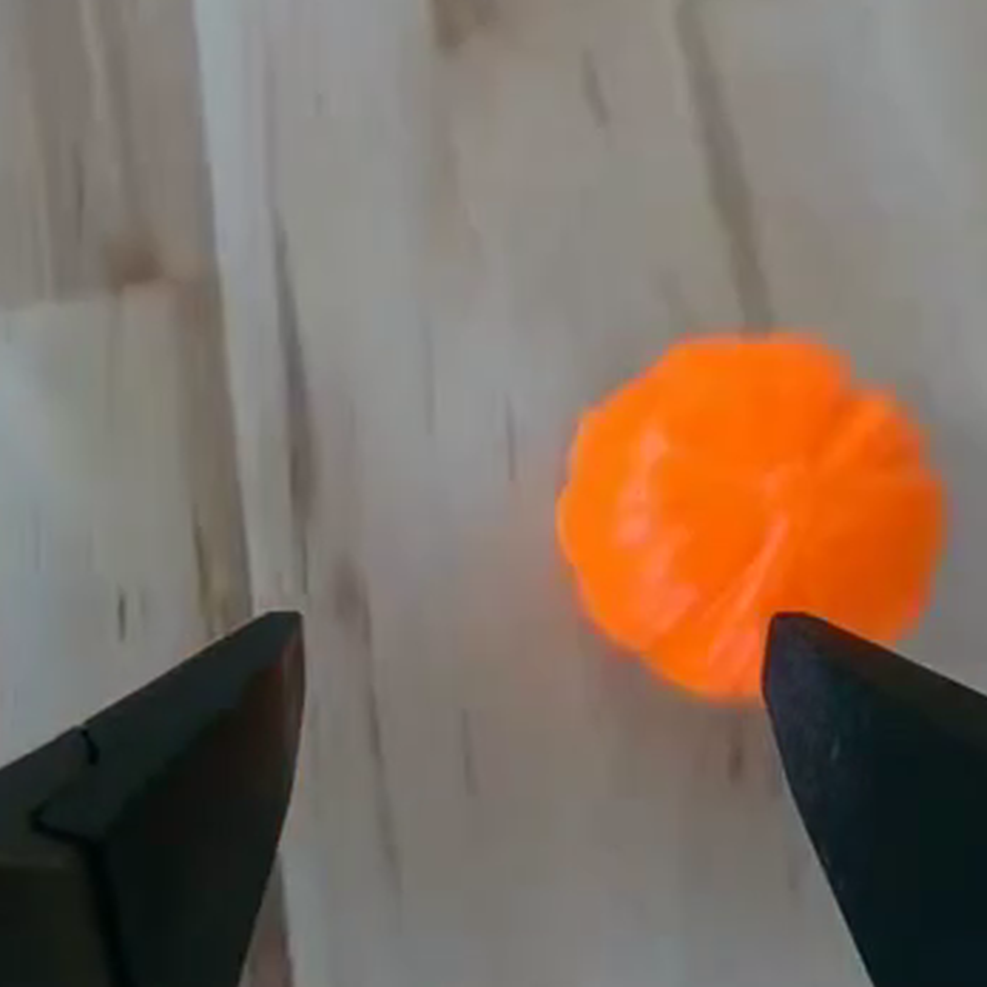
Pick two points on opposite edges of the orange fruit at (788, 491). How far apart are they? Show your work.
Actual size ≈ 5.3 cm
Edge pixels: (576, 586), (921, 432)
Size in the image = √((921 - 576)² + (586 - 432)²) = 378 px
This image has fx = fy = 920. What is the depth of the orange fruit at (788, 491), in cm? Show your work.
Distance = focal length · actual size / size in the image = 920 · 5.3 / 378 = 12.9 cm
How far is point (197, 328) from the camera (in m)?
0.163
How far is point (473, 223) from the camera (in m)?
0.166
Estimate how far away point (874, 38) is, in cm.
17.3
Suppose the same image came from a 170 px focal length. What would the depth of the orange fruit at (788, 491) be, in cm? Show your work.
Distance = focal length · actual size / size in the image = 170 · 5.3 / 378 = 2.4 cm
